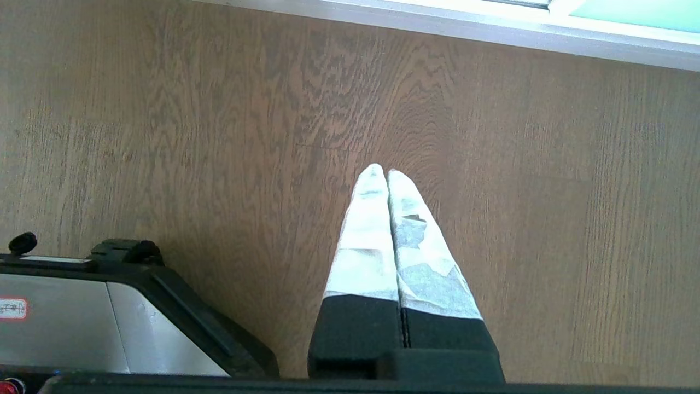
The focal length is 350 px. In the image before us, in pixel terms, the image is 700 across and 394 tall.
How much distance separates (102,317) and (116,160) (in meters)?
0.342

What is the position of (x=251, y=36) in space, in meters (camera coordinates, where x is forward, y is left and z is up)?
(0.599, 0.173, 0.277)

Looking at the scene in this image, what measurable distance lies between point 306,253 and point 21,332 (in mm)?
366

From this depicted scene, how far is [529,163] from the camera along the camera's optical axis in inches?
24.36

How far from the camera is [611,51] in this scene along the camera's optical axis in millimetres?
594

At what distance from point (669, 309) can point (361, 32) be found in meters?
0.753

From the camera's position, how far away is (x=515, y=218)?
623mm

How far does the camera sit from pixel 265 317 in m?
0.614

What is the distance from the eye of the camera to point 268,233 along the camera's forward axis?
609 millimetres

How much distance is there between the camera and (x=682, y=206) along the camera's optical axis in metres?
0.636

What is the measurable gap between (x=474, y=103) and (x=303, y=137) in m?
0.303

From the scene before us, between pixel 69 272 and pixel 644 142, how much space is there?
874 millimetres

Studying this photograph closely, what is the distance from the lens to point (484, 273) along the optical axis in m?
0.625

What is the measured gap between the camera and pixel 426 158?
2.009 feet

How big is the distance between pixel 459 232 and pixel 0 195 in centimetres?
79.2

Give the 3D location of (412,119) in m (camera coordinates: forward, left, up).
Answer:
(0.609, -0.103, 0.139)

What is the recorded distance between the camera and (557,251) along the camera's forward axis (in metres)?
0.630

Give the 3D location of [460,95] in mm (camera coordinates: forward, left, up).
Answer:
(610, -188, 180)
